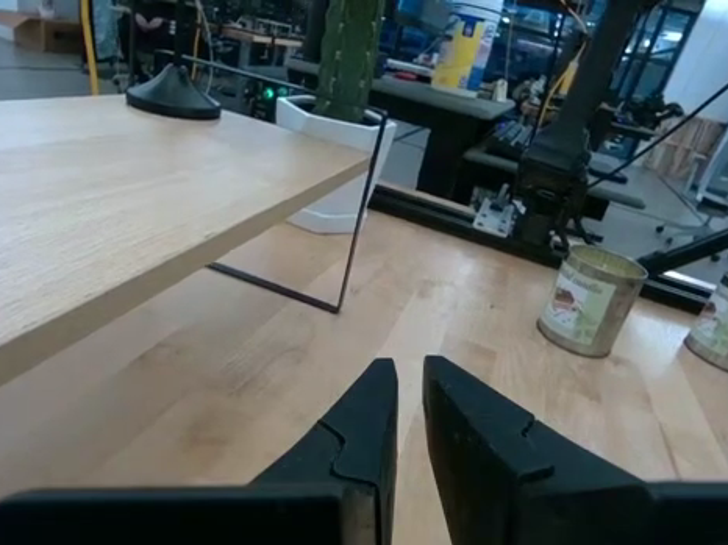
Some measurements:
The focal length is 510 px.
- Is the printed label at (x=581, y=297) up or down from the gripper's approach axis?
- down
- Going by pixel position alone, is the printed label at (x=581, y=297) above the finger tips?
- yes
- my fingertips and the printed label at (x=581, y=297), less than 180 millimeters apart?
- no
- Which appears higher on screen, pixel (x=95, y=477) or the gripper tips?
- the gripper tips
